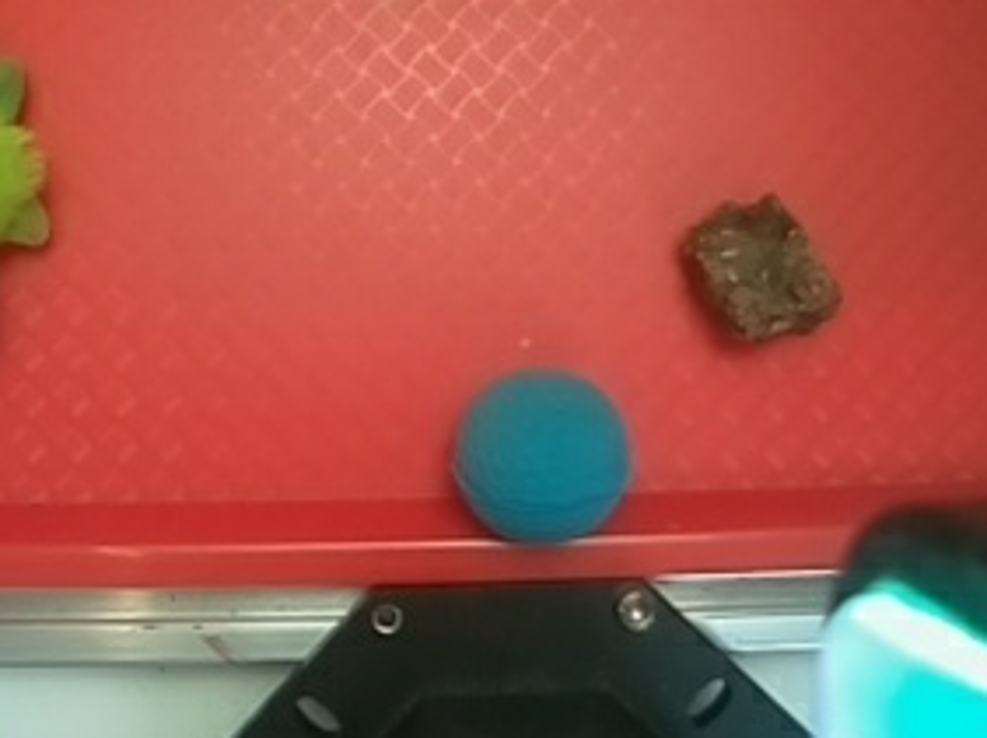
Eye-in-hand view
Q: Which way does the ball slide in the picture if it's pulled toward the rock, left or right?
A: Right.
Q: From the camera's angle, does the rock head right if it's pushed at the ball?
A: No.
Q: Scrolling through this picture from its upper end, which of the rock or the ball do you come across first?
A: The rock.
